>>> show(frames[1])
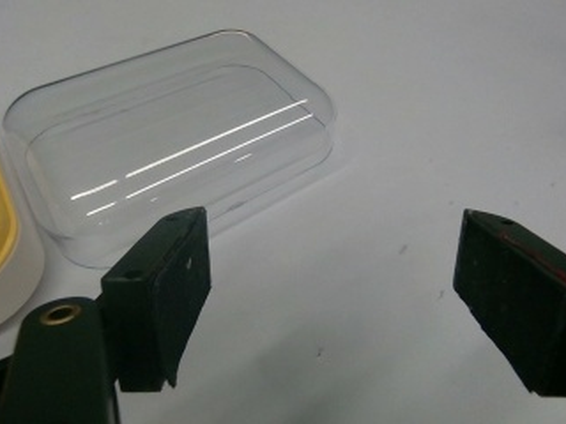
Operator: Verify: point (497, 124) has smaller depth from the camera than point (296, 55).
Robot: Yes
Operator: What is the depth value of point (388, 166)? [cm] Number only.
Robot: 18.2
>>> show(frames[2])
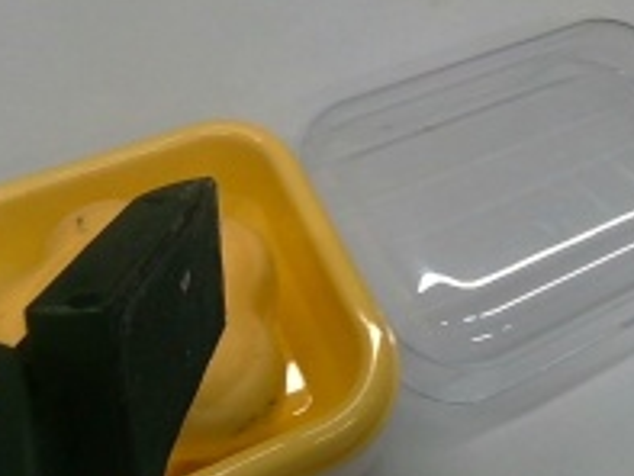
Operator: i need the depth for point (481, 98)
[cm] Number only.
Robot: 23.7
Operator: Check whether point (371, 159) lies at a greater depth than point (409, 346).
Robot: Yes
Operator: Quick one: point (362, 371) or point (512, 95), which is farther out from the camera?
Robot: point (512, 95)
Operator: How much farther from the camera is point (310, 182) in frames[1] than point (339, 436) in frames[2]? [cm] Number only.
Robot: 3.6
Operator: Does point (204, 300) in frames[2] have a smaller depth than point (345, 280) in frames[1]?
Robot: Yes
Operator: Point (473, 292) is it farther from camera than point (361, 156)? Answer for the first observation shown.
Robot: No
